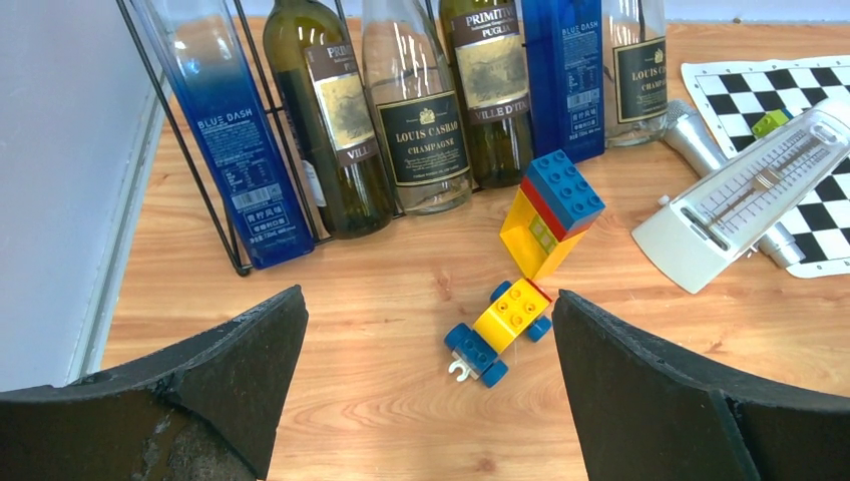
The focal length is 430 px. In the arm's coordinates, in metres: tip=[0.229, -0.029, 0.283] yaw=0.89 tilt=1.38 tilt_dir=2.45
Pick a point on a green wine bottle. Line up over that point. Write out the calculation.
Green wine bottle: at (305, 39)
Where the gripper would land: (416, 406)
Gap right in the image ≈ -0.102 m
Gap up in the image ≈ 0.262 m
Image right, in the arm's axes = (cos(yaw), sin(yaw)) = (cos(0.89), sin(0.89)) = (0.629, 0.777)
Image up, in the arm's axes = (-sin(yaw), cos(yaw)) = (-0.777, 0.629)
Move = gap right × image right + gap up × image up = -0.102 × (0.629, 0.777) + 0.262 × (-0.777, 0.629) = (-0.268, 0.086) m
New position = tip + move = (0.229, -0.029) + (-0.268, 0.086) = (-0.039, 0.057) m
Length of the move = √((-0.268)² + 0.086²) = 0.281 m
Lined up before moving (within 0.02 m)? 0.281 ≥ 0.02, so no
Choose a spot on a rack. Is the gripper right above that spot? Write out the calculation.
Rack: at (226, 237)
Where the gripper would land: (416, 406)
Gap right in the image ≈ -0.189 m
Gap up in the image ≈ 0.146 m
Image right, in the arm's axes = (cos(yaw), sin(yaw)) = (cos(0.89), sin(0.89)) = (0.629, 0.777)
Image up, in the arm's axes = (-sin(yaw), cos(yaw)) = (-0.777, 0.629)
Move = gap right × image right + gap up × image up = -0.189 × (0.629, 0.777) + 0.146 × (-0.777, 0.629) = (-0.232, -0.055) m
New position = tip + move = (0.229, -0.029) + (-0.232, -0.055) = (-0.003, -0.084) m
Length of the move = √((-0.232)² + (-0.055)²) = 0.238 m
Lined up (within 0.02 m)? 0.238 ≥ 0.02, so no
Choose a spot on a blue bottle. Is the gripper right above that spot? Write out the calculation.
Blue bottle: at (189, 29)
Where the gripper would land: (416, 406)
Gap right in the image ≈ -0.180 m
Gap up in the image ≈ 0.240 m
Image right, in the arm's axes = (cos(yaw), sin(yaw)) = (cos(0.89), sin(0.89)) = (0.629, 0.777)
Image up, in the arm's axes = (-sin(yaw), cos(yaw)) = (-0.777, 0.629)
Move = gap right × image right + gap up × image up = -0.180 × (0.629, 0.777) + 0.240 × (-0.777, 0.629) = (-0.300, 0.011) m
New position = tip + move = (0.229, -0.029) + (-0.300, 0.011) = (-0.071, -0.018) m
Length of the move = √((-0.300)² + 0.011²) = 0.300 m
Lined up (within 0.02 m)? 0.300 ≥ 0.02, so no
